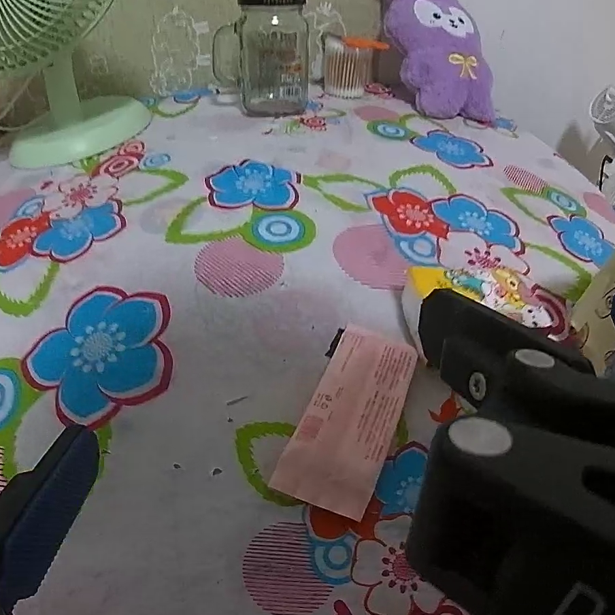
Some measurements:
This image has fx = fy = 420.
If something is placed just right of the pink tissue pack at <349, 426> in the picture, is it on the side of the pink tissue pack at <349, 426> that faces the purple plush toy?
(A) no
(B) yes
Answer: B
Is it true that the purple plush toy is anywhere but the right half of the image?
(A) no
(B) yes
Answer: A
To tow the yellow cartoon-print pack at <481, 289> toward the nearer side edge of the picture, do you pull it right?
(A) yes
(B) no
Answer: A
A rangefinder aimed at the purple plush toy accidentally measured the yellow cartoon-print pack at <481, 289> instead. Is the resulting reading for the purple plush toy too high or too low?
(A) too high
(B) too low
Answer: B
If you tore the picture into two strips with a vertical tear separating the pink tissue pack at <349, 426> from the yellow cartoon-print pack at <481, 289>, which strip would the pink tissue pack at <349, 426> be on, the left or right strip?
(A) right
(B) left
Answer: B
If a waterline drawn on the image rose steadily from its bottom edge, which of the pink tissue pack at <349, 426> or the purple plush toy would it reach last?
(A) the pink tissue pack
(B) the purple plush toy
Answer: B
